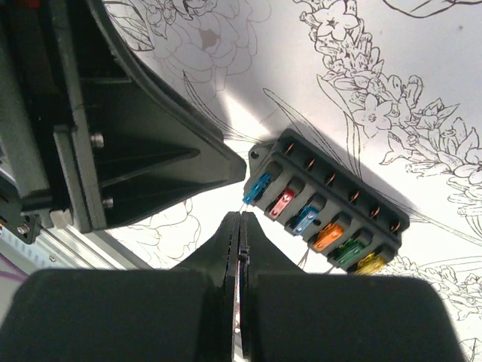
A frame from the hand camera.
### Let's figure out how wide the fuse box at x=306, y=192 is.
Maybe 4.9 centimetres.

### how far away is the green fuse at x=352, y=248 from the camera in this shot
It's about 17.4 centimetres away.

### Find the distance between the red fuse at x=288, y=195 and the thin blue fuse at x=265, y=179.
It's about 1.7 centimetres.

